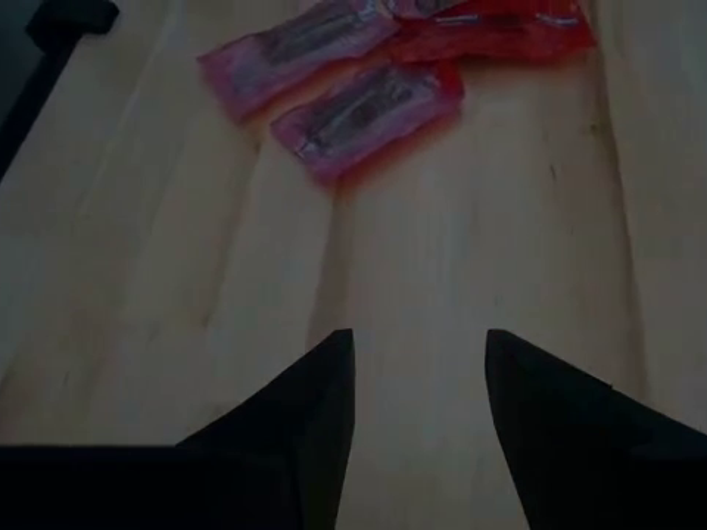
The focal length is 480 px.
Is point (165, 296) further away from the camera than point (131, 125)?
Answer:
no
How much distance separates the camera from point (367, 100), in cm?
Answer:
around 25.8 cm
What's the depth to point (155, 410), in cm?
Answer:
around 20.6 cm
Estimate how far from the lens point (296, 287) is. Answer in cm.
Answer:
around 22.1 cm
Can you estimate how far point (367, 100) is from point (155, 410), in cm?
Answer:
around 18.3 cm
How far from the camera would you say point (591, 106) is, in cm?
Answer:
around 24.2 cm
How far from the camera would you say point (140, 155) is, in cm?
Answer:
around 27.3 cm
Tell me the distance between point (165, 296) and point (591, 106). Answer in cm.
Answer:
around 23.4 cm
